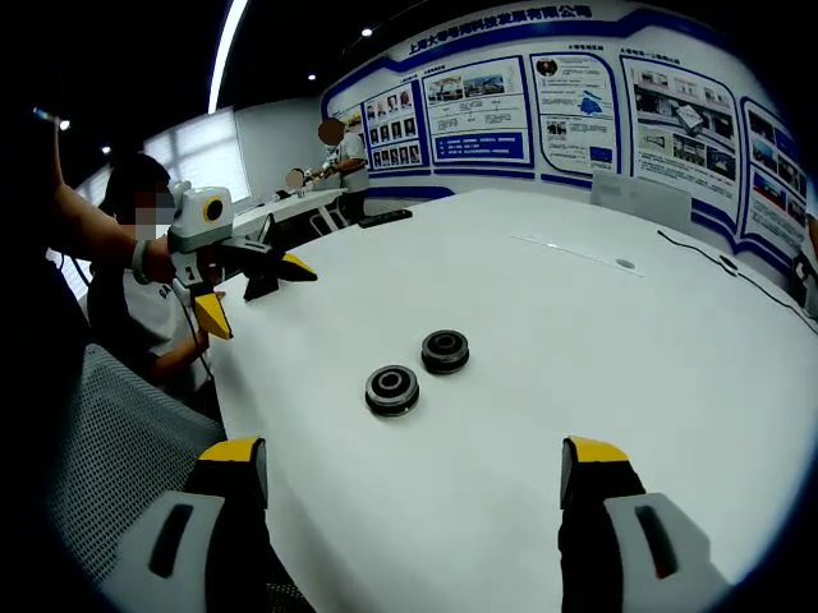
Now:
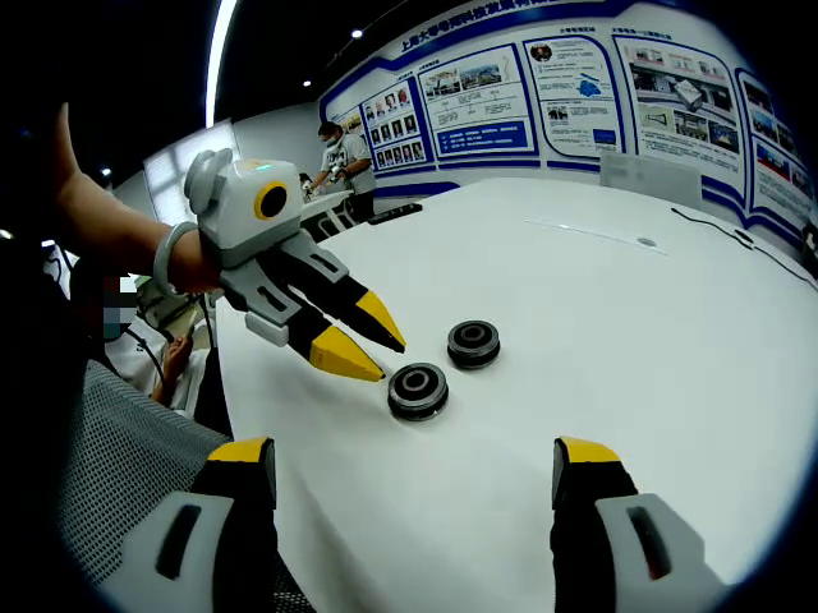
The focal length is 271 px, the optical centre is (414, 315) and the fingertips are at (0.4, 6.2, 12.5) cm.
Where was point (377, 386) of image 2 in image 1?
[355, 383]
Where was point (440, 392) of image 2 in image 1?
[412, 392]
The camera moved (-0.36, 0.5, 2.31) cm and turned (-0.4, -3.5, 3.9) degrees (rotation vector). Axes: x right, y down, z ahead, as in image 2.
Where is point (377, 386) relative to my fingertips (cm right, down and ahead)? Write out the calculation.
Same point in image 1: (355, 383)
Lens distortion: small
Without the rotation = (355, 383) rotated by (0.4, 3.5, -3.9) degrees = (377, 384)
Parallax in y = 384 − 386 = -2 px, too small to triangulate
Depth by eye ≈ 21.3 cm
Right of the camera ≈ -2.9 cm
Down from the camera ≈ 5.8 cm
Offset = (right, down, depth) − fingertips = (-2.9, 5.8, 21.3) − (0.4, 6.2, 12.5) = (-3.3, -0.4, 8.8) cm
Would closing now pinch that exact spot? no
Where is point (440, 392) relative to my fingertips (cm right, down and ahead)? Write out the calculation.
Same point in image 1: (412, 392)
Lens distortion: small
Without the rotation = (412, 392) rotated by (0.4, 3.5, -3.9) degrees = (434, 390)
Parallax in x = 434 − 440 = -6 px, too small to triangulate
Depth by eye ≈ 17.4 cm
Right of the camera ≈ 1.8 cm
Down from the camera ≈ 5.1 cm
Offset = (right, down, depth) − fingertips = (1.8, 5.1, 17.4) − (0.4, 6.2, 12.5) = (1.4, -1.1, 4.9) cm
Would closing now pinch that exact spot? no
